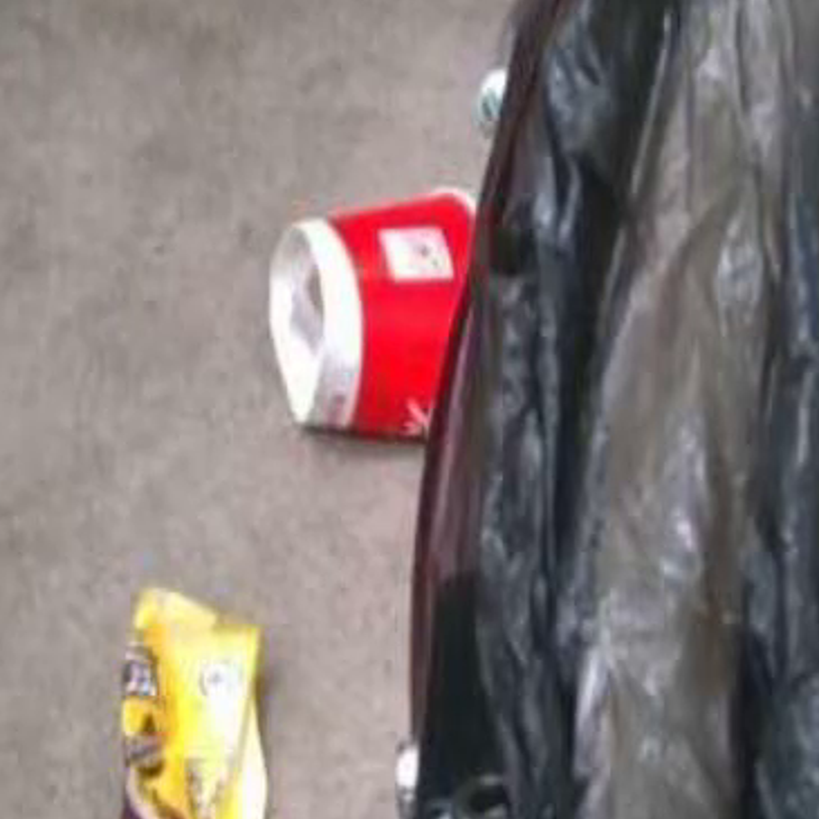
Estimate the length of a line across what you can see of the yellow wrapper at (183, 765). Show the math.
Actual size ≈ 6.2 cm
Edge pixels: (123, 765), (262, 767)
Size in the image = √((262 − 123)² + (767 − 765)²) = 139 px
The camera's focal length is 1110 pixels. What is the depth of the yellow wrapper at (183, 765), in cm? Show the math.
Distance = focal length × actual size ÷ size in the image = 1110 × 6.2 ÷ 139 = 49.5 cm
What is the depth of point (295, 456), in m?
0.645
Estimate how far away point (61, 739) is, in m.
0.524
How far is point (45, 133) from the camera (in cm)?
81.1
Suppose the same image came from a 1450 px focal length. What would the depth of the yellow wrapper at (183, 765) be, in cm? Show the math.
Distance = focal length × actual size ÷ size in the image = 1450 × 6.2 ÷ 139 = 64.7 cm
